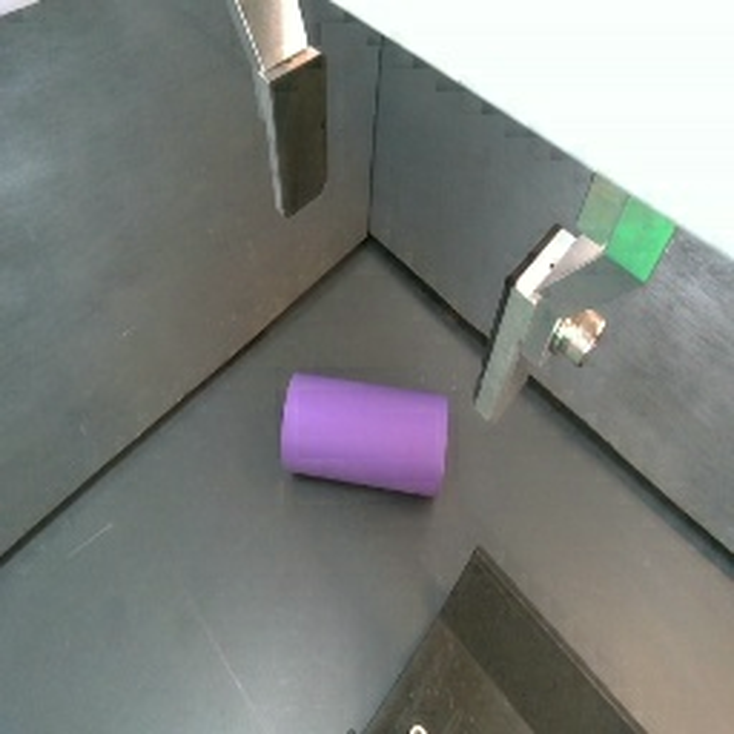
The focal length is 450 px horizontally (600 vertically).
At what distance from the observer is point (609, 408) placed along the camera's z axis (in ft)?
1.013

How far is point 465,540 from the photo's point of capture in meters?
0.289

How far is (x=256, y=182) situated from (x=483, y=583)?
10.57 inches

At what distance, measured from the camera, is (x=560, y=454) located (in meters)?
0.317

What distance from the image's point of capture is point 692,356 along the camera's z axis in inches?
11.24

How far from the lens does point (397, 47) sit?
0.393 m

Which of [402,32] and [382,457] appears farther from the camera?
[382,457]

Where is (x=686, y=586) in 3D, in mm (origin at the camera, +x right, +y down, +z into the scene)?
(203, 100, 275)

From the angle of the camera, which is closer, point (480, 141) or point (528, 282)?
point (528, 282)

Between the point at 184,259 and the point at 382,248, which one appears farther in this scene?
the point at 382,248

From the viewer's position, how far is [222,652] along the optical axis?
0.851 feet

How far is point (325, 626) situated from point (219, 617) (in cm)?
6.4

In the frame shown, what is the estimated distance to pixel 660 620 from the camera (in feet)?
0.873

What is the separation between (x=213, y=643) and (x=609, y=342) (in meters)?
0.296

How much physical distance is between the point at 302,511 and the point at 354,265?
0.178m

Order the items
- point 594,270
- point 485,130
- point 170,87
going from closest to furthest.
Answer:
1. point 594,270
2. point 170,87
3. point 485,130

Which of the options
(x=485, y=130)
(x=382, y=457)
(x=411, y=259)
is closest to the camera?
(x=382, y=457)

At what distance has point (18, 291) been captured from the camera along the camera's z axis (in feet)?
0.905

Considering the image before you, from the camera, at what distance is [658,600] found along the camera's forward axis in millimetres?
271

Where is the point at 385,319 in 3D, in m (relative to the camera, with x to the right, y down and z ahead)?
(0.023, -0.031, 0.373)

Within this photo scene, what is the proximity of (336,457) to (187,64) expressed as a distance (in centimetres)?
23.5

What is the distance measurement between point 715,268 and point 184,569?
363 millimetres

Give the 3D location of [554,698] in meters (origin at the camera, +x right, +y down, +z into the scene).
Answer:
(0.101, 0.126, 0.228)
